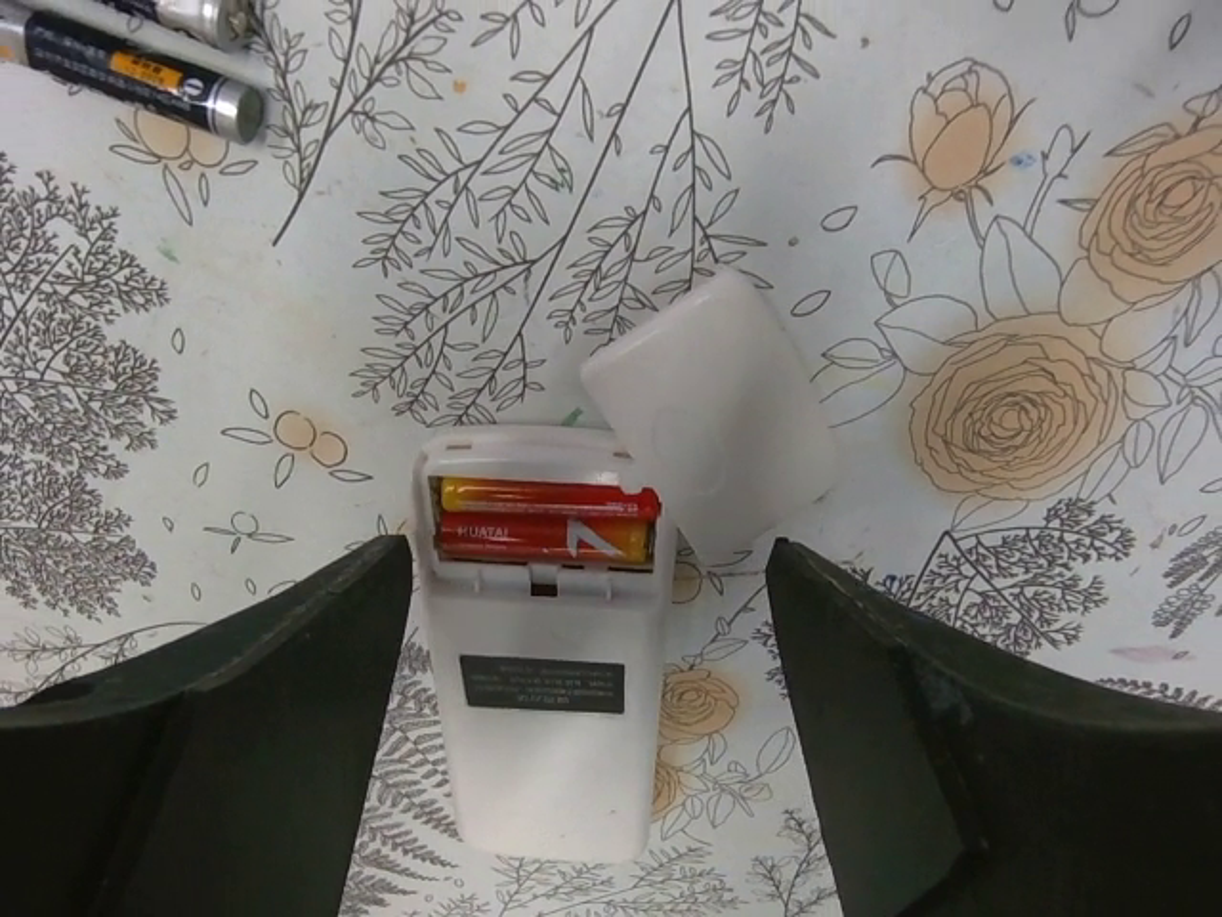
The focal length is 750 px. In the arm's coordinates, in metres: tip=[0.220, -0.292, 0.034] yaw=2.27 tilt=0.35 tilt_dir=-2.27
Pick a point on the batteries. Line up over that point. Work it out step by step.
Batteries: pixel (548, 530)
Spot straight below the gripper: (590, 544)
Error right in the image ≈ -0.008 m
Error up in the image ≈ 0.003 m
Image right, in the arm's axes = (cos(yaw), sin(yaw)) = (cos(2.27), sin(2.27)) = (-0.644, 0.765)
Image up, in the arm's axes = (-sin(yaw), cos(yaw)) = (-0.765, -0.644)
Move = error right × image right + error up × image up = -0.008 × (-0.644, 0.765) + 0.003 × (-0.765, -0.644) = (0.003, -0.008) m
Goal = tip + move = (0.220, -0.292) + (0.003, -0.008) = (0.223, -0.300) m
Length of the move = √(0.003² + (-0.008)²) = 0.009 m
Lined up before the move (within 0.02 m)? 0.009 < 0.02, so yes
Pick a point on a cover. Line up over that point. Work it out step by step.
Cover: pixel (711, 409)
Spot straight below the gripper: (590, 544)
Error right in the image ≈ 0.023 m
Error up in the image ≈ 0.029 m
Image right, in the arm's axes = (cos(yaw), sin(yaw)) = (cos(2.27), sin(2.27)) = (-0.644, 0.765)
Image up, in the arm's axes = (-sin(yaw), cos(yaw)) = (-0.765, -0.644)
Move = error right × image right + error up × image up = 0.023 × (-0.644, 0.765) + 0.029 × (-0.765, -0.644) = (-0.037, -0.001) m
Goal = tip + move = (0.220, -0.292) + (-0.037, -0.001) = (0.183, -0.293) m
Length of the move = √((-0.037)² + (-0.001)²) = 0.037 m
Lined up before the move (within 0.02 m)? 0.037 ≥ 0.02, so no
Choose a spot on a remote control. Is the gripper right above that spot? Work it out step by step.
Remote control: pixel (539, 734)
Spot straight below the gripper: (590, 544)
Error right in the image ≈ -0.012 m
Error up in the image ≈ -0.055 m
Image right, in the arm's axes = (cos(yaw), sin(yaw)) = (cos(2.27), sin(2.27)) = (-0.644, 0.765)
Image up, in the arm's axes = (-sin(yaw), cos(yaw)) = (-0.765, -0.644)
Move = error right × image right + error up × image up = -0.012 × (-0.644, 0.765) + (-0.055) × (-0.765, -0.644) = (0.050, 0.026) m
Goal = tip + move = (0.220, -0.292) + (0.050, 0.026) = (0.270, -0.266) m
Length of the move = √(0.050² + 0.026²) = 0.056 m
Lined up (within 0.02 m)? 0.056 ≥ 0.02, so no
